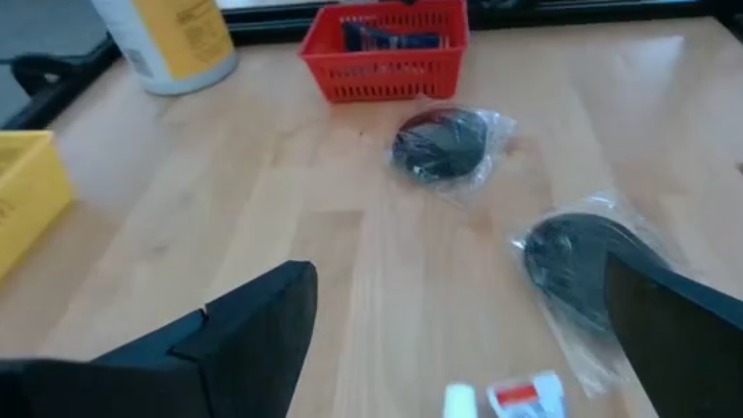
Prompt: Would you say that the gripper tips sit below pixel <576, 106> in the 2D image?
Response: yes

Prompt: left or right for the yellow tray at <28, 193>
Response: left

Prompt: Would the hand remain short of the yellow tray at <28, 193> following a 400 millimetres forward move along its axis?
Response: no

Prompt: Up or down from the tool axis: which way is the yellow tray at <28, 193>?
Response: down

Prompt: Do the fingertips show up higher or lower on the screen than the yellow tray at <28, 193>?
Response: lower

